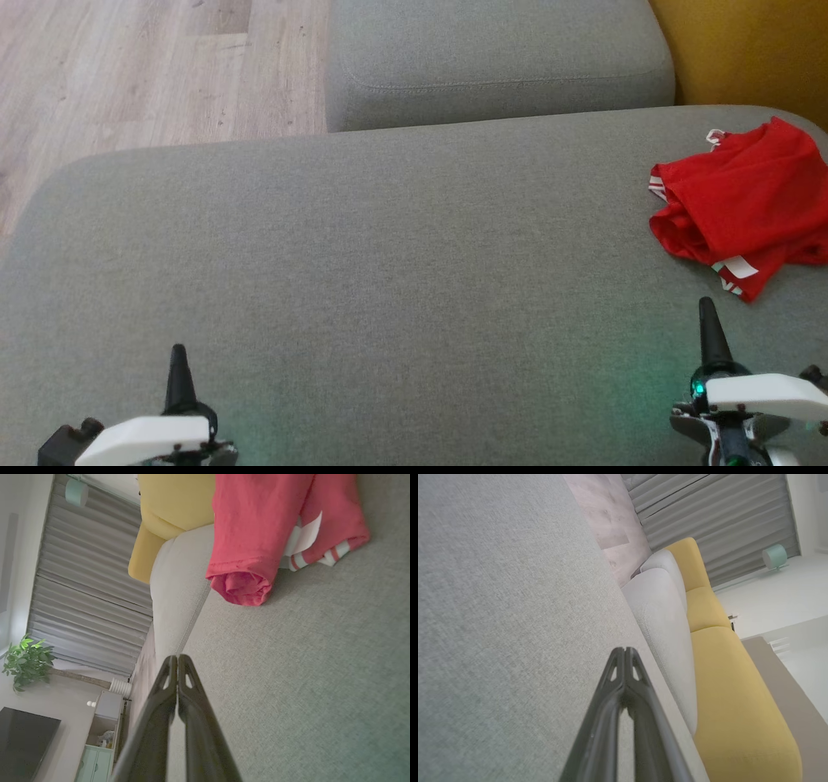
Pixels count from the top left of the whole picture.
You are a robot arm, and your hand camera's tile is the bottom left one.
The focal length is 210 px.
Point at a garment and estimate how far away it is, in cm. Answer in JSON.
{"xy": [261, 529], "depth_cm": 17.4}
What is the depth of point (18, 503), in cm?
276.4
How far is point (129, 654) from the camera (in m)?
4.103
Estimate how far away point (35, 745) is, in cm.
231.1
